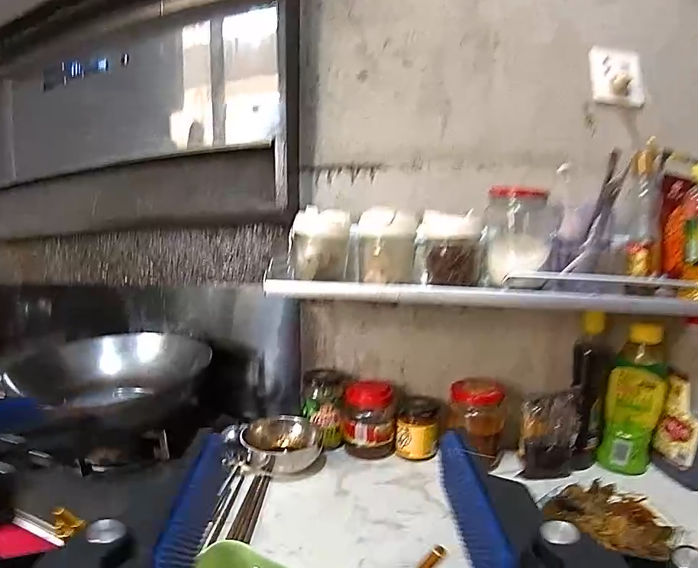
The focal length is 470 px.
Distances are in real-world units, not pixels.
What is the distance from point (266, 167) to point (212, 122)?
4.67 inches

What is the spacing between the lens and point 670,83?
584 millimetres

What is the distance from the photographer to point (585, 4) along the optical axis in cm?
59.8

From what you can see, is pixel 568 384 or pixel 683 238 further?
pixel 568 384

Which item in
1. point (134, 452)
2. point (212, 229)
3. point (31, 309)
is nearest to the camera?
point (134, 452)

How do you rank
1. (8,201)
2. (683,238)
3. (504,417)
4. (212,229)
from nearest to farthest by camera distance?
(683,238), (504,417), (212,229), (8,201)

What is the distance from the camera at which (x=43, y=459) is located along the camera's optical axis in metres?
0.13

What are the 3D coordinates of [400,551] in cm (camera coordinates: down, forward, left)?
(31.6, 49.4, -6.5)

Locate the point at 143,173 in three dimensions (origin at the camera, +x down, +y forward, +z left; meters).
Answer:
(-0.207, 0.784, 0.371)

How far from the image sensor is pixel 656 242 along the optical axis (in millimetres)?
560

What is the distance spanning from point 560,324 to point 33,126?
1.08 m

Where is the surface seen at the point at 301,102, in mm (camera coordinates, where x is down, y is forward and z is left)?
(-300, 735, 76)

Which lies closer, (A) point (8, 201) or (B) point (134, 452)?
(B) point (134, 452)

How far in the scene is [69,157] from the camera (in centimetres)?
79.3

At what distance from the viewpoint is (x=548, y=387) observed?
705 mm

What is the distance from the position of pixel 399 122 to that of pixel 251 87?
9.40 inches

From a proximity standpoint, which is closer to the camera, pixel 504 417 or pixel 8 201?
pixel 504 417

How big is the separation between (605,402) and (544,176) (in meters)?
0.36

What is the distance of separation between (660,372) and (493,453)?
292 mm

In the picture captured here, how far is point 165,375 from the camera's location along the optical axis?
767 mm

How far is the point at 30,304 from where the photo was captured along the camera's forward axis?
94.7 cm

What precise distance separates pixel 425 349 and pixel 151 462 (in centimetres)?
47.4

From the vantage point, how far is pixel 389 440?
0.72 meters
